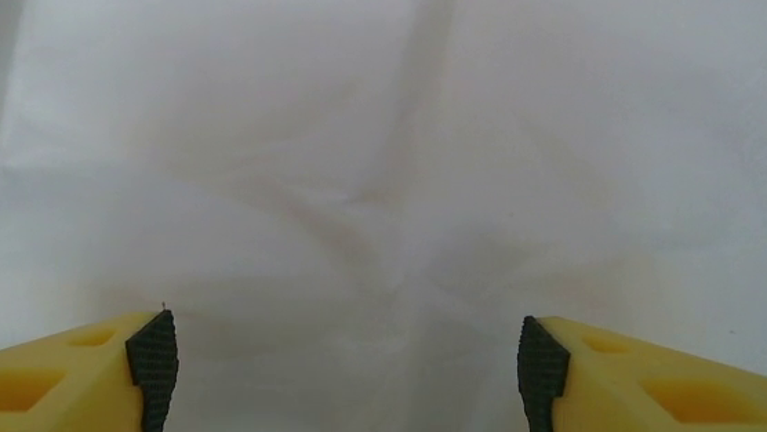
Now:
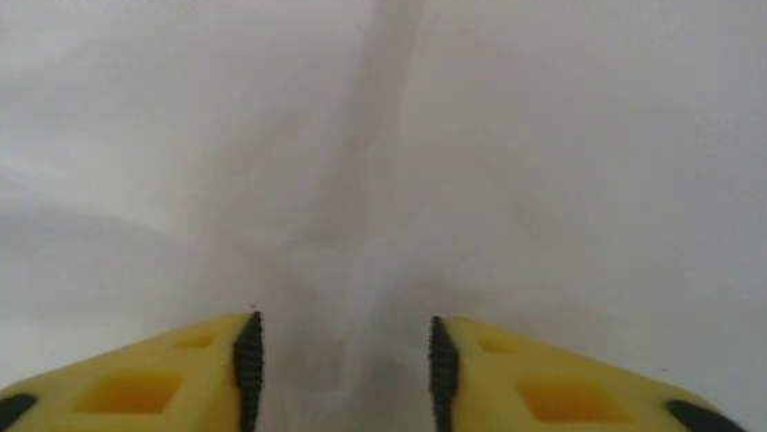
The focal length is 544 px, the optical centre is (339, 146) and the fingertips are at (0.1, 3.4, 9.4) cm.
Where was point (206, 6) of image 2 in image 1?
out of view
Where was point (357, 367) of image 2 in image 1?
[411, 319]
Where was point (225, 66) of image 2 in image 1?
[273, 27]
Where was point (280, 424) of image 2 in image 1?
[330, 374]
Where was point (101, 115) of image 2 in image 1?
[147, 74]
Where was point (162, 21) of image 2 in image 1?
out of view
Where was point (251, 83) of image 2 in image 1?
[300, 45]
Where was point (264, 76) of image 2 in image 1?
[313, 38]
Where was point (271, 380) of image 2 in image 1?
[315, 333]
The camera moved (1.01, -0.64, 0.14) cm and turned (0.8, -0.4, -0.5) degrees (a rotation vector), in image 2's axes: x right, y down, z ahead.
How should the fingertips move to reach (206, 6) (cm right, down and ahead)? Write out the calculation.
Match in image 1: out of view, so can't triangulate
Estimated depth ≈ 11.3 cm
Right of the camera = (x - centre x) × depth / focal length = (206 - 339) × 11.3 / 544 = -2.8 cm
Down from the camera = (y - centre y) × depth / focal length = (6 - 146) × 11.3 / 544 = -2.9 cm
From the fingertips = (right, down, depth) - fingertips = (-2.8, -2.9, 11.3) - (0.1, 3.4, 9.4) = (-2.9, -6.3, 1.9) cm
Between the fingers? no
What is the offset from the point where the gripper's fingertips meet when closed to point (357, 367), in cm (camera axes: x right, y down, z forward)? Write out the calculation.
Match in image 1: (411, 319)
Lens distortion: small
With the camera's turn undone = (411, 319) rotated by (-0.8, 0.4, 0.5) degrees = (414, 328)
Shift in x = 414 - 357 = 57 px
Pixels from centre = 414 - 339 = 75 px
Depth = (focal length × move right - pixels from centre × move ahead) / shift = (544 × 1.01 - 75 × 0.14) / 57 = (549.44 - 10.5) / 57 = 538.94 / 57 = 9.5 cm
Right of the camera = (x - centre x) × depth / focal length = (357 - 339) × 9.5 / 544 = 0.3 cm
Down from the camera = (y - centre y) × depth / focal length = (367 - 146) × 9.5 / 544 = 3.9 cm
From the fingertips = (right, down, depth) - fingertips = (0.3, 3.9, 9.5) - (0.1, 3.4, 9.4) = (0.2, 0.5, 0.1) cm
Between the fingers? yes
